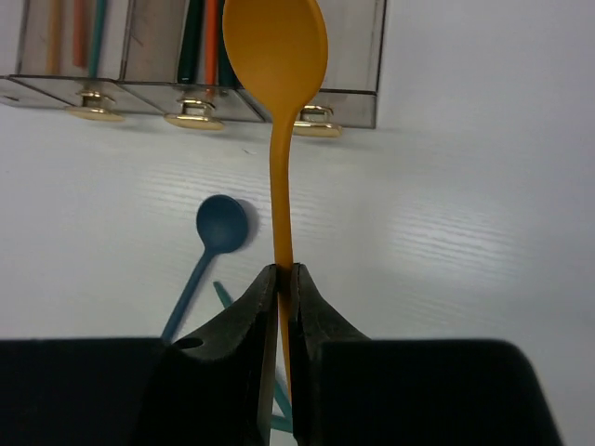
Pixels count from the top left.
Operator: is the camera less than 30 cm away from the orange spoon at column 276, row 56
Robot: Yes
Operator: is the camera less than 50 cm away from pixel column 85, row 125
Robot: Yes
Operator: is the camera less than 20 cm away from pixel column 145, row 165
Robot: No
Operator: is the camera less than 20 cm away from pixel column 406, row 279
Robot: No
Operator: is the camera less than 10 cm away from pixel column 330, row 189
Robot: No
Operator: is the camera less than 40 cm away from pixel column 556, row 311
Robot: Yes
